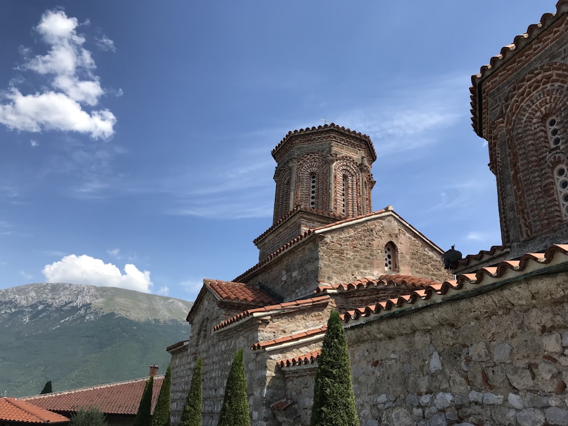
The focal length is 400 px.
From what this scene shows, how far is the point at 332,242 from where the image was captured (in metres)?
9.38

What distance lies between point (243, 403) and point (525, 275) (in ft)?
15.5

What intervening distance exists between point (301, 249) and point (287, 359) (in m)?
3.34

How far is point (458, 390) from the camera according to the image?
3.82 metres

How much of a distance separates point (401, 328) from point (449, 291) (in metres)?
0.88

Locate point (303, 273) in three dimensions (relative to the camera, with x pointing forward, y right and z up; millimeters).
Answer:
(9547, 455, -1447)

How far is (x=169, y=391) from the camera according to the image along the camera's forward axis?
37.4 ft

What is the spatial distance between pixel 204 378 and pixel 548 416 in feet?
26.9

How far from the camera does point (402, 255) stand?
10156 millimetres

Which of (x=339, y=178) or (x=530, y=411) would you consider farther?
(x=339, y=178)

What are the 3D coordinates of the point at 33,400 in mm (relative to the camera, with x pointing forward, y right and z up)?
(22062, -13865, -10379)

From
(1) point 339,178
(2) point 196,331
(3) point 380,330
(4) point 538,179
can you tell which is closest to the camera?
(3) point 380,330

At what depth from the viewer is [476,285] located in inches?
143

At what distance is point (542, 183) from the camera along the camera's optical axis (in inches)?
227

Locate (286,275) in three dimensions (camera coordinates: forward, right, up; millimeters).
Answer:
(10227, 66, -1608)

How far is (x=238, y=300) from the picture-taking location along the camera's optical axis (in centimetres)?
962

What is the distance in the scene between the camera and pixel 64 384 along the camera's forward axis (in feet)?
208

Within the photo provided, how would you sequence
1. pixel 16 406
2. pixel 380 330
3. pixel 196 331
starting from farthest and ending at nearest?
pixel 16 406 > pixel 196 331 > pixel 380 330

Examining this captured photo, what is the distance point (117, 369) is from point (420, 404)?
79.8 m

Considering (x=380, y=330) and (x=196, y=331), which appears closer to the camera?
(x=380, y=330)

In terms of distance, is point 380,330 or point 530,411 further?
point 380,330

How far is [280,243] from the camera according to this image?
12.9m

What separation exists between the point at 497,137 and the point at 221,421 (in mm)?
6390
